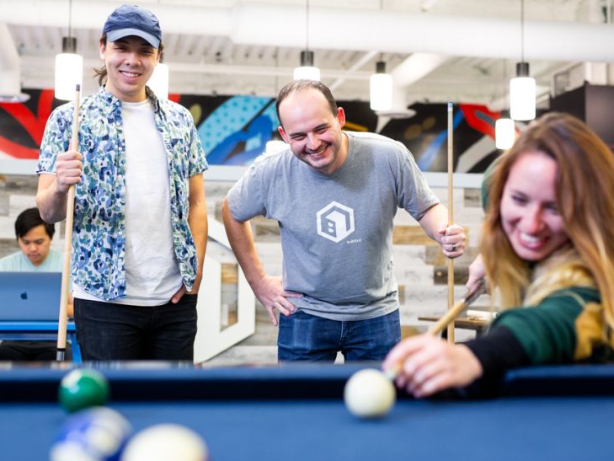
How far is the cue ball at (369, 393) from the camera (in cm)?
112.0
